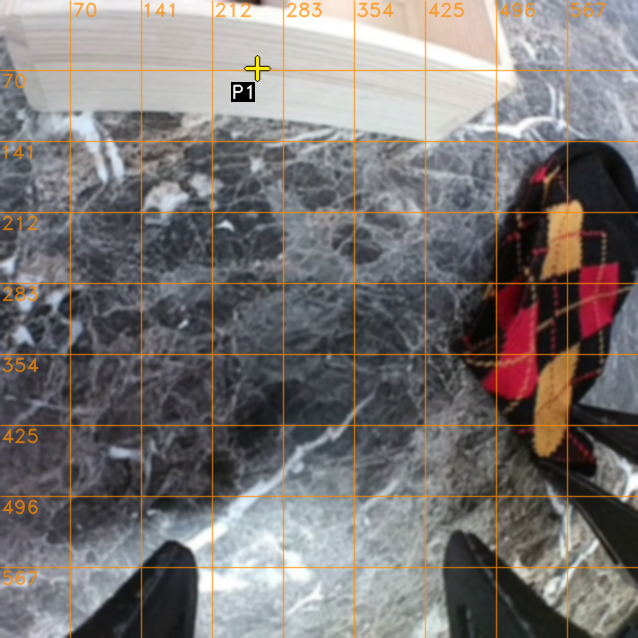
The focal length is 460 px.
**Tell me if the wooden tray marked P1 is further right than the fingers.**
nope

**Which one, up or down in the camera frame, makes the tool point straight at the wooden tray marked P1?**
up

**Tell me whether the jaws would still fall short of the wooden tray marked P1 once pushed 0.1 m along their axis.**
nope

